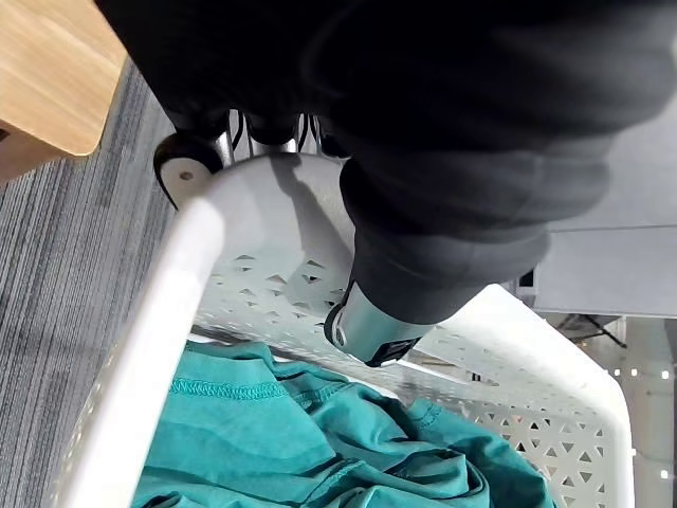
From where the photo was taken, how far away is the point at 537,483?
201 mm

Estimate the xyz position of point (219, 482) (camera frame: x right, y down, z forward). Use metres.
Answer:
(-0.059, 0.101, 0.149)

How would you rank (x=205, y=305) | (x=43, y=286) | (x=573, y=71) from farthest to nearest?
1. (x=43, y=286)
2. (x=205, y=305)
3. (x=573, y=71)

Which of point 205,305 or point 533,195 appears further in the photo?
point 205,305

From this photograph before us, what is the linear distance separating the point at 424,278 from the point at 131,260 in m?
0.75

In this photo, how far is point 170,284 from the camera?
0.249 feet

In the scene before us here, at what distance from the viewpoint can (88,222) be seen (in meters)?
0.60

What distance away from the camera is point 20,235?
0.52m

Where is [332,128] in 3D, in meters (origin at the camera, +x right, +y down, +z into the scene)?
(-0.002, -0.024, 0.057)

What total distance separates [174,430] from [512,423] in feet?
0.74

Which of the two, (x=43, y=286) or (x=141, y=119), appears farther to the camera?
(x=141, y=119)

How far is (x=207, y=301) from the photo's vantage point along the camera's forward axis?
139 millimetres

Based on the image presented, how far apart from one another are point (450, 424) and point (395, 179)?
22.1cm

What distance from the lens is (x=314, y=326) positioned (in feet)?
0.47

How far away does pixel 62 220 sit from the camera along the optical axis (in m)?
0.57

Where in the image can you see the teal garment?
(318, 446)

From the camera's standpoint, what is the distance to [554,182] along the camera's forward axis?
0.05m

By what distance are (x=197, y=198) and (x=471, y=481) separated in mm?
219
